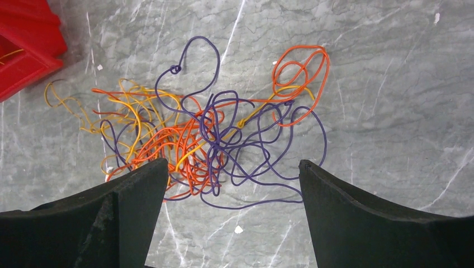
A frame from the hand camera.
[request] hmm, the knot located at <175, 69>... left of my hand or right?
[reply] left
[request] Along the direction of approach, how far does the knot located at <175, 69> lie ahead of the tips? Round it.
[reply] 13cm
